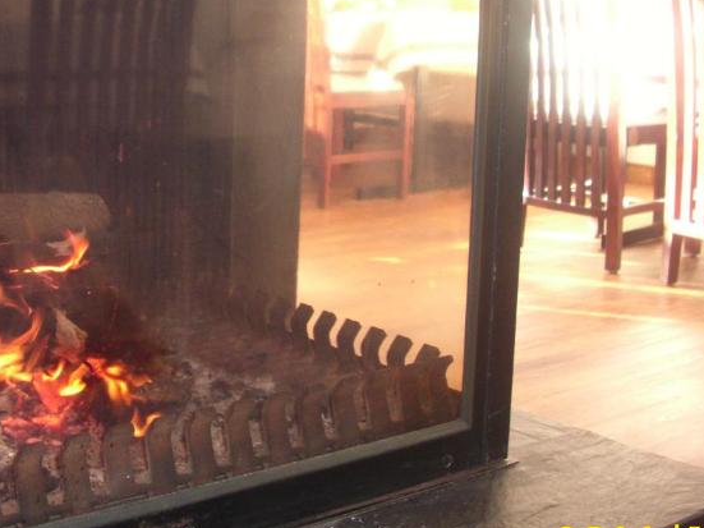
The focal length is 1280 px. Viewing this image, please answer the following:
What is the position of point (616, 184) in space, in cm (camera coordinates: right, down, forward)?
(69, -21, 341)

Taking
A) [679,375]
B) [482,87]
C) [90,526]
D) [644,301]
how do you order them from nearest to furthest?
[90,526] → [482,87] → [679,375] → [644,301]

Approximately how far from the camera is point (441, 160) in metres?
1.34

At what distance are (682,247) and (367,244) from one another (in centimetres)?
244

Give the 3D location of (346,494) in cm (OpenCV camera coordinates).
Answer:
(-1, 23, 128)

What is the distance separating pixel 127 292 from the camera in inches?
49.0

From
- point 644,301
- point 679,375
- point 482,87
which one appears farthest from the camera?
point 644,301

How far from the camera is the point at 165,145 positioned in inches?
48.8

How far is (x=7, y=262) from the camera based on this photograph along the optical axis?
119cm

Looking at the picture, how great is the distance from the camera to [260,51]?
1252mm

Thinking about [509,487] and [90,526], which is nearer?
[90,526]

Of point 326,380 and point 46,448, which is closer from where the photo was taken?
point 46,448

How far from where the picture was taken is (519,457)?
1450 mm

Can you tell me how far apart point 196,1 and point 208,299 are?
312 millimetres

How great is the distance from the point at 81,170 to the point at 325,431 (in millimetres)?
360

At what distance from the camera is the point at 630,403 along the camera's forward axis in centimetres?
238

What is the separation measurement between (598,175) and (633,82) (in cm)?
70

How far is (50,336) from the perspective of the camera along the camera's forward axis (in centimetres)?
120

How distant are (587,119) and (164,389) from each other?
2.39 m

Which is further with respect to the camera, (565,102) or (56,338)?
(565,102)

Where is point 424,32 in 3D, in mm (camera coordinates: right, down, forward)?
(75, -236, 1305)

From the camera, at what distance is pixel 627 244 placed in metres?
3.81

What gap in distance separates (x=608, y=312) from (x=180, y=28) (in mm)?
2012
